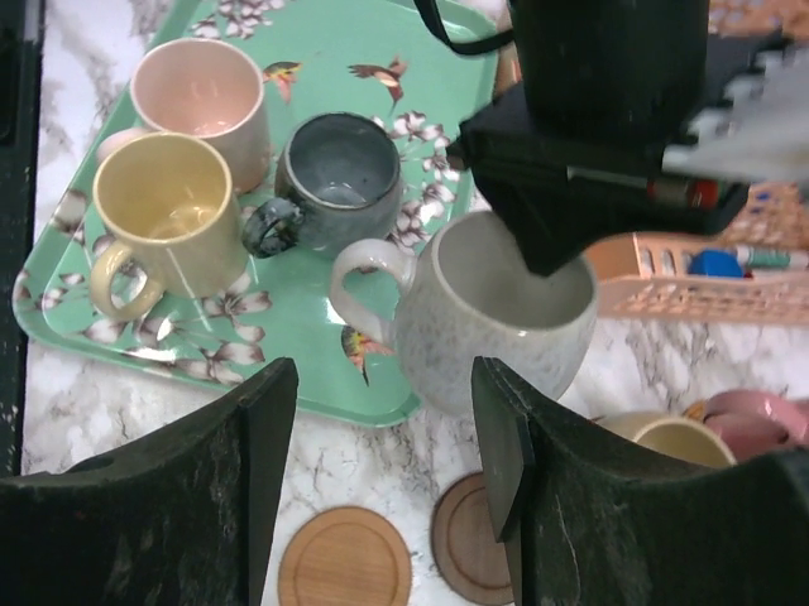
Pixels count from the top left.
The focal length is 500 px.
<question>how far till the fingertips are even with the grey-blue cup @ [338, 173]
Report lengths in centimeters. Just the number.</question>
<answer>26.2</answer>
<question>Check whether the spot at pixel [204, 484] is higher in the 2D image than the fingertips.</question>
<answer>no</answer>
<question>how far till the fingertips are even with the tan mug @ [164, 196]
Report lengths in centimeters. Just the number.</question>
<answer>21.1</answer>
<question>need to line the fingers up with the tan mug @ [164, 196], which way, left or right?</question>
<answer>left</answer>
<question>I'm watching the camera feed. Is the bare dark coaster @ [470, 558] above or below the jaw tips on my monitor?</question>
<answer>below</answer>
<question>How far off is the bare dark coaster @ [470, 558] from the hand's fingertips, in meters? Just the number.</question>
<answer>0.265</answer>
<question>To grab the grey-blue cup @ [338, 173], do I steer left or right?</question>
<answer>left</answer>
